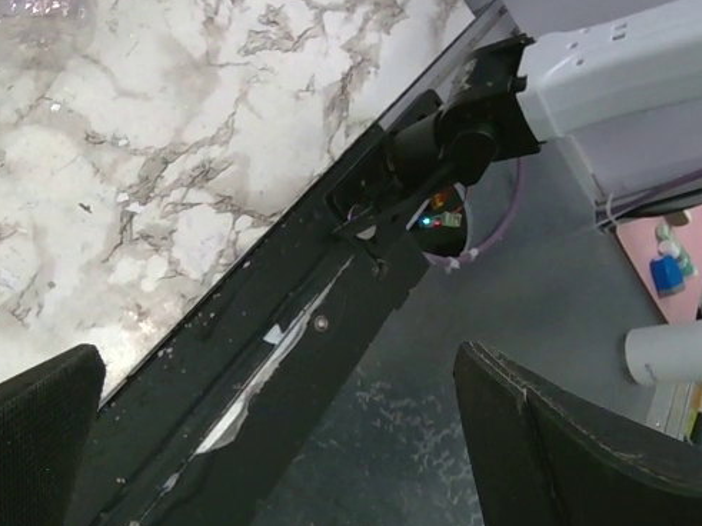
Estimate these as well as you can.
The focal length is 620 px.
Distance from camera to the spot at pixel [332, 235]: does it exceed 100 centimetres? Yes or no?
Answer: no
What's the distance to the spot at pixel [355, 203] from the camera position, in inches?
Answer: 20.5 inches
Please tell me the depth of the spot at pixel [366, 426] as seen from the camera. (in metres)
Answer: 0.483 metres
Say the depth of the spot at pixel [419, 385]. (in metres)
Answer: 0.532 metres
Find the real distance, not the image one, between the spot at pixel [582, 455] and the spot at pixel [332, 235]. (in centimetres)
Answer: 42.2 centimetres
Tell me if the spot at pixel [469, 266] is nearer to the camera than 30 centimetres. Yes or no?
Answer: no
